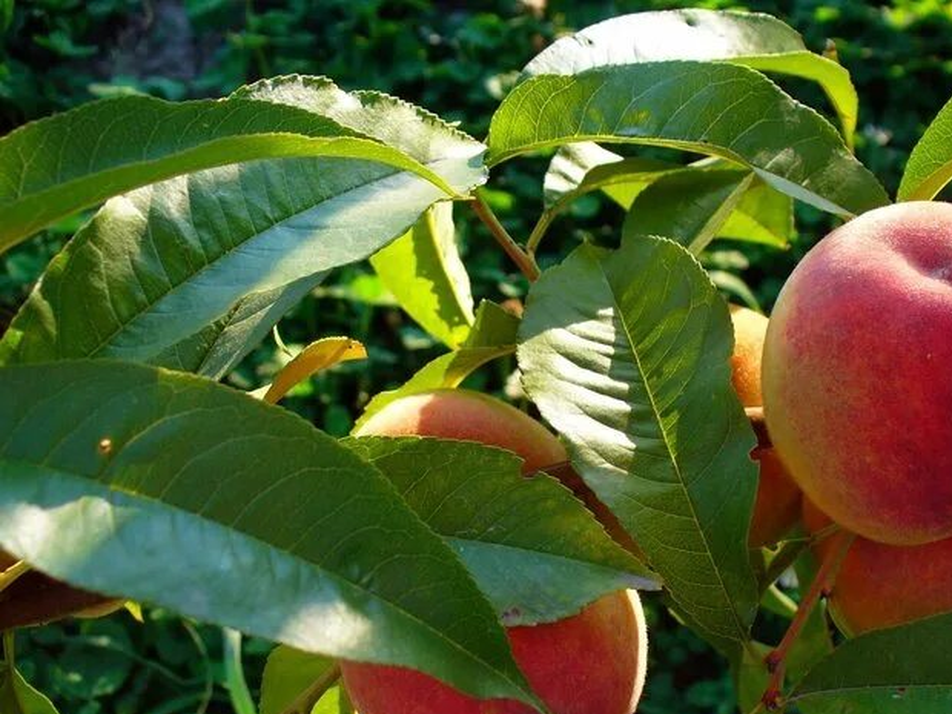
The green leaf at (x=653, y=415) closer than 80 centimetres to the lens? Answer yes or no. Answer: Yes.
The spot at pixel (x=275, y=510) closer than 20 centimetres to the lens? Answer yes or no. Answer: No.
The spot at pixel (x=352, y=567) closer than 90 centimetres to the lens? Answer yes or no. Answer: Yes.
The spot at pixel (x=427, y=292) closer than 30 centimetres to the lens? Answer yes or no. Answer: No.
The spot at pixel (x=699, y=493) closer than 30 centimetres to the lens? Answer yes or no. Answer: No.
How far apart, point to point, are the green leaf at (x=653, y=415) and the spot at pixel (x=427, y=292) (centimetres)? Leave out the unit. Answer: 12.5
